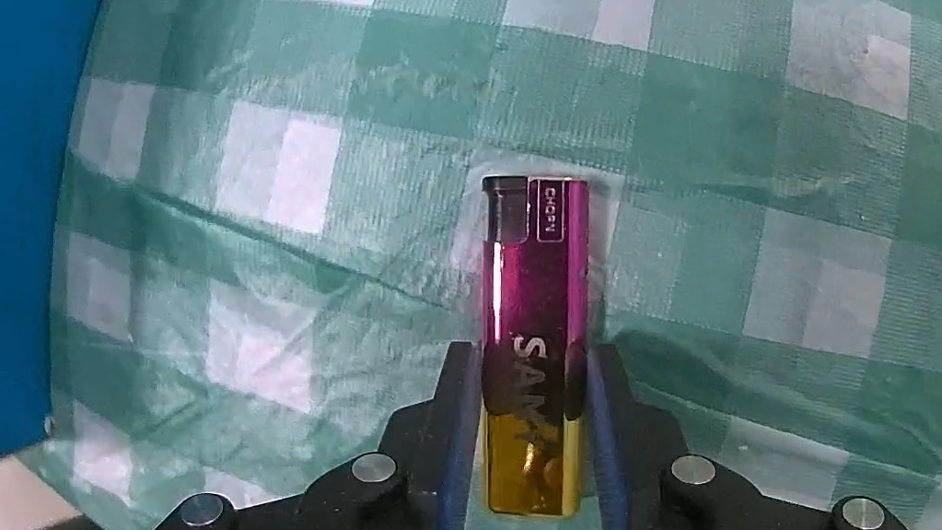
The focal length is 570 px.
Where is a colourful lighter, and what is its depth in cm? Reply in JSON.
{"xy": [536, 249], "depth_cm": 11.9}
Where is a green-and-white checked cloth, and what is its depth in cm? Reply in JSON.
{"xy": [914, 111], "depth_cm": 12.0}
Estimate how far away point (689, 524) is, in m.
0.069
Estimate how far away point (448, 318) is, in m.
0.133
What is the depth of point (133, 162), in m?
0.144
